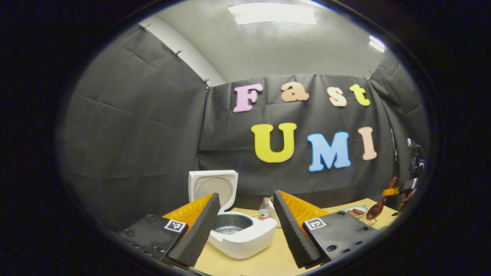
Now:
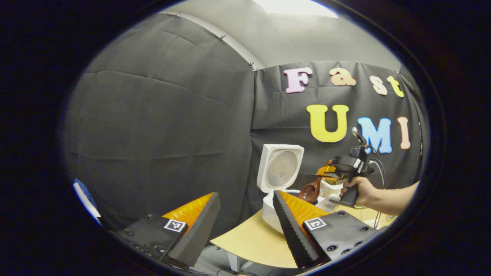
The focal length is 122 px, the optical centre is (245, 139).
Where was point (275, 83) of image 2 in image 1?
[224, 102]
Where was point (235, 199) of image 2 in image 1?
hidden
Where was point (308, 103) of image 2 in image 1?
[254, 123]
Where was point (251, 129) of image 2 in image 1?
[198, 151]
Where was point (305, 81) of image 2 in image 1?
[254, 99]
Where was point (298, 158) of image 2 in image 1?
[232, 183]
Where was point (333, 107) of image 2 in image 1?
[280, 126]
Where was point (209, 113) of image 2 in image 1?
[151, 135]
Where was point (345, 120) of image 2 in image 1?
[292, 139]
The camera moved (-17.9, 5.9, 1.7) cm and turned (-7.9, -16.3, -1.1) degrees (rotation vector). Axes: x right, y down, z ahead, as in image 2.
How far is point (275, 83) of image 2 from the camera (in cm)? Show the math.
Match in image 1: (224, 102)
Lens distortion: too large to triangulate
Estimated depth ≈ 110.9 cm
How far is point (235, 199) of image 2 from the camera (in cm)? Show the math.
Match in image 1: hidden, so can't triangulate
Estimated depth ≈ 97.8 cm
